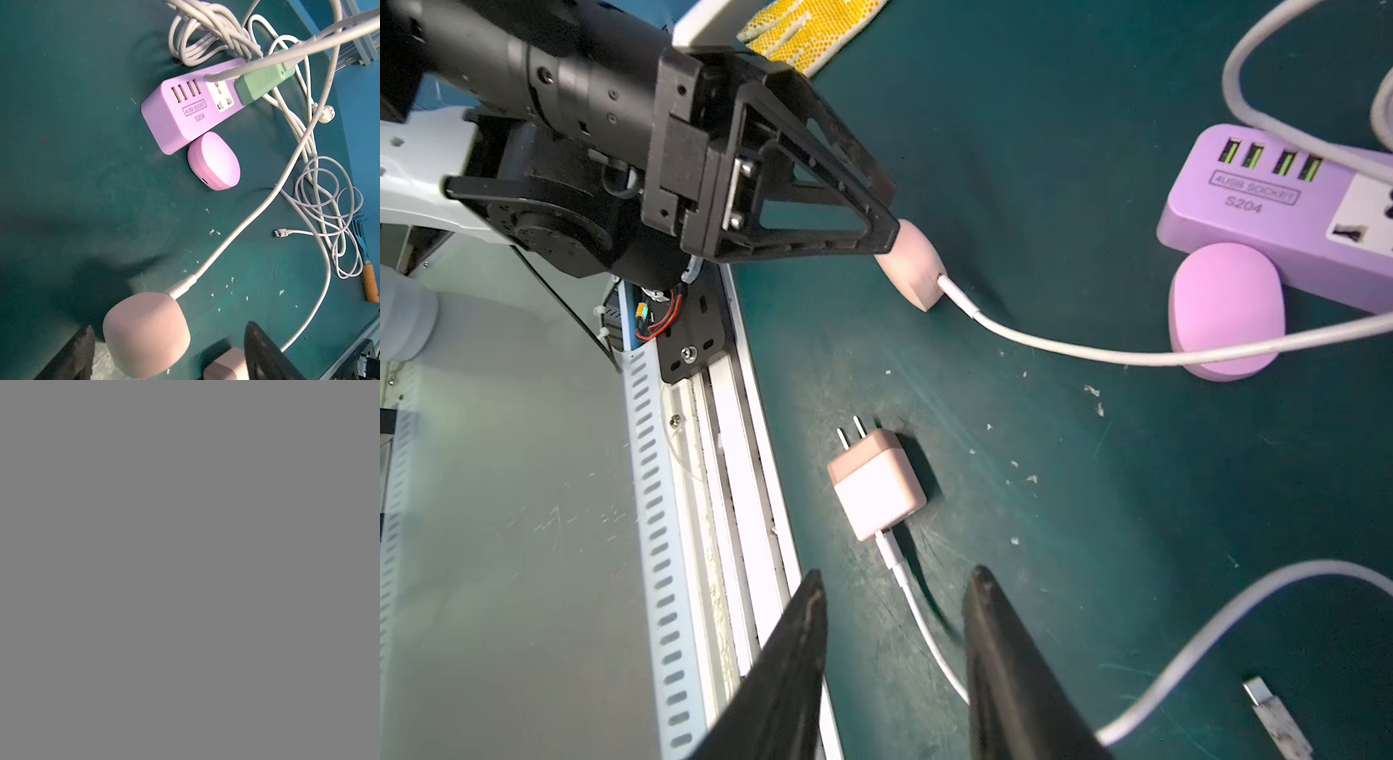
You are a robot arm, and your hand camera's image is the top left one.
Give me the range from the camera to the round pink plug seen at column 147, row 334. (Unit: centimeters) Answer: ~10.3 cm
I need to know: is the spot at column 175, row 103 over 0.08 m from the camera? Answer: yes
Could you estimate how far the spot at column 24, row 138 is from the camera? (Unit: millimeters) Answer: ~121 mm
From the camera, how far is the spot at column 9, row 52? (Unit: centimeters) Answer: ~12.6 cm
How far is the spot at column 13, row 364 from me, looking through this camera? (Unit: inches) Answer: ~3.7 in
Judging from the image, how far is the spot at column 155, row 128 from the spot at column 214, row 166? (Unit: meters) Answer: ~0.063 m
